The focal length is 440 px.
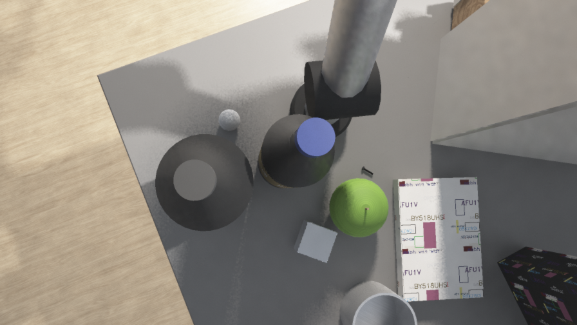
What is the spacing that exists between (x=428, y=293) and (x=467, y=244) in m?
0.091

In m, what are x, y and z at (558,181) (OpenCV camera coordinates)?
(0.418, 0.029, 0.675)

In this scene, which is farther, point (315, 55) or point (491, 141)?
point (315, 55)

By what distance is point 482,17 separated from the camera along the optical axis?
0.551 meters

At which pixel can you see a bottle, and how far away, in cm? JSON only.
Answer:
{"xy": [203, 182], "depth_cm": 31.7}

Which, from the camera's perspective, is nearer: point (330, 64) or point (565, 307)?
point (330, 64)

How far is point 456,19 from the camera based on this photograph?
0.653 meters

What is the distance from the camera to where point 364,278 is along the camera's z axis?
637 millimetres

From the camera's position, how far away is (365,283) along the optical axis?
62.2 centimetres

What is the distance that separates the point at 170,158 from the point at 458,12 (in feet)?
1.648

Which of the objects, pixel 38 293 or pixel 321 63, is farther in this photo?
pixel 38 293

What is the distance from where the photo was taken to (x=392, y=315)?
2.076ft

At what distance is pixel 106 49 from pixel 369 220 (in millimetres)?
1263

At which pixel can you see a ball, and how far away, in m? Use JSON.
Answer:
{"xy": [229, 120], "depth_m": 0.603}

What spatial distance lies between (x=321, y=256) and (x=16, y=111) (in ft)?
4.318

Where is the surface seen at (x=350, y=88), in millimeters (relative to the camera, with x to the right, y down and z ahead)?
(64, -76, 451)

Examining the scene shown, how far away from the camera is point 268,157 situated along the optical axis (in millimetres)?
437

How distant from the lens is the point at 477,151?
2.184 ft

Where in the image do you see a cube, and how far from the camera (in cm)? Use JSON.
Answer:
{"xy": [315, 241], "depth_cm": 59.0}

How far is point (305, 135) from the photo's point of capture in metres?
0.337
